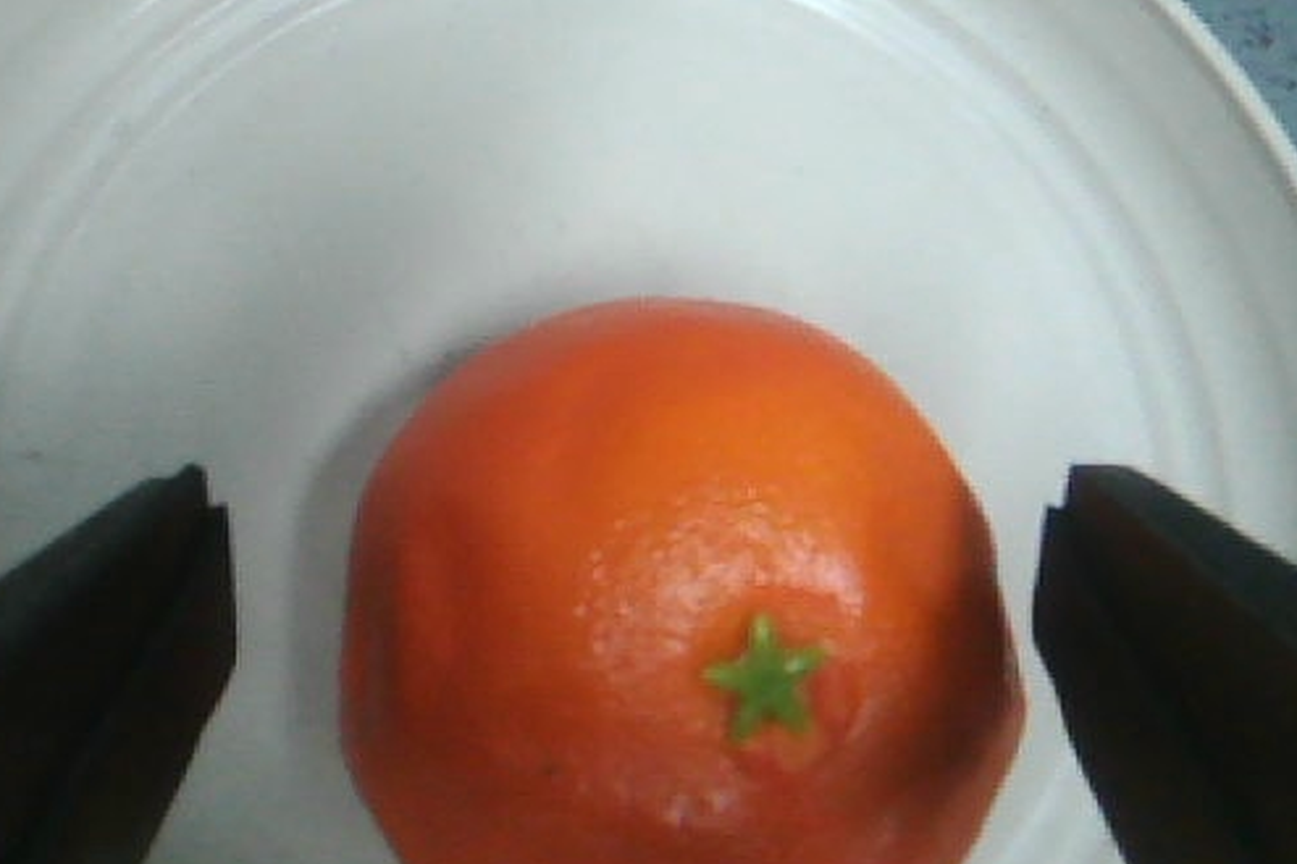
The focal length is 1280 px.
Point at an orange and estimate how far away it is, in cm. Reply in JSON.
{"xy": [683, 691], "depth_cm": 10.9}
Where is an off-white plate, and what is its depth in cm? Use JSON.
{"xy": [434, 38], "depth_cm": 18.1}
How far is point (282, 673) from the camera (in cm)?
15.7
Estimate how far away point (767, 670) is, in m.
0.111
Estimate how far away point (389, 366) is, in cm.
16.9
